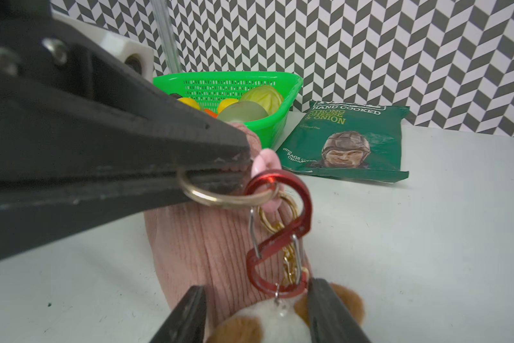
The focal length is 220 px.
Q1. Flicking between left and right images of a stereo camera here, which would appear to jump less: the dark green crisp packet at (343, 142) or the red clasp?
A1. the dark green crisp packet

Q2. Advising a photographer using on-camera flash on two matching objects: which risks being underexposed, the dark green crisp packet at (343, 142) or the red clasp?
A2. the dark green crisp packet

